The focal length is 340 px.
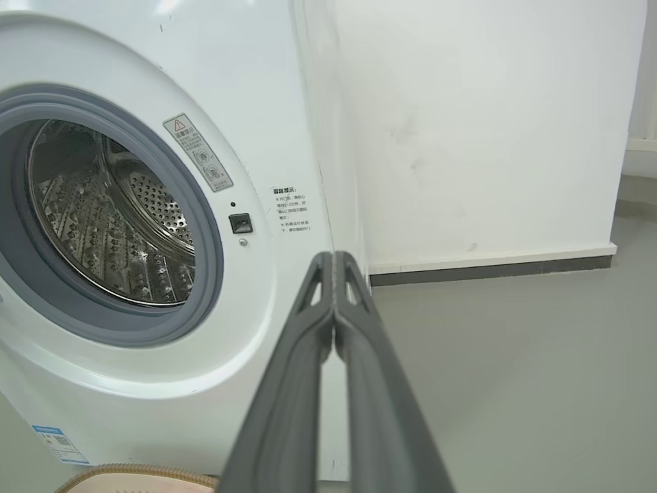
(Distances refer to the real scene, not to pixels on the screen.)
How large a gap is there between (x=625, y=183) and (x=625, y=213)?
0.169m

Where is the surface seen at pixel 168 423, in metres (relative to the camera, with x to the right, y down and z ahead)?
(-0.253, 0.279, 0.522)

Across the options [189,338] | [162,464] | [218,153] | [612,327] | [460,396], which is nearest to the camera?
[218,153]

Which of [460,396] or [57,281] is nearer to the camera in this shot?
[57,281]

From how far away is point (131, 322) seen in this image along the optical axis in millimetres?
499

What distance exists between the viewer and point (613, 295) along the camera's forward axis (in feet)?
2.756

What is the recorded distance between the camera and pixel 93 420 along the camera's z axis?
0.546 m

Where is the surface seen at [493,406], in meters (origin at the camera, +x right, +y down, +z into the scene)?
(0.317, 0.308, 0.641)

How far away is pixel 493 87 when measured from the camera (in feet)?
2.591

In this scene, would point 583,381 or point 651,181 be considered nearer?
point 583,381

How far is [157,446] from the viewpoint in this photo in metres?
0.559

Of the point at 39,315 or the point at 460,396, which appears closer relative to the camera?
the point at 39,315

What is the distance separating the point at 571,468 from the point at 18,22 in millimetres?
907

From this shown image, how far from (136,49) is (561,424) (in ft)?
2.675

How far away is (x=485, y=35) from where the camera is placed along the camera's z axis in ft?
2.450

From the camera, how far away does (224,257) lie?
39.2 centimetres

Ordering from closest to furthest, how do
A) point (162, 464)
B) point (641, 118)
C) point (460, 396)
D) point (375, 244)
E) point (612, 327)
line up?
point (162, 464), point (460, 396), point (612, 327), point (375, 244), point (641, 118)

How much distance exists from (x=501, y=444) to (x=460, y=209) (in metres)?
0.575

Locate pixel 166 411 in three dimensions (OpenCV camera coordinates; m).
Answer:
(-0.247, 0.251, 0.507)

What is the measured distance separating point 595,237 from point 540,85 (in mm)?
444

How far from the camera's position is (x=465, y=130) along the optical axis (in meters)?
0.841

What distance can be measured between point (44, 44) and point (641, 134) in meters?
1.682

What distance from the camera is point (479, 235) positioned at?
3.115 ft
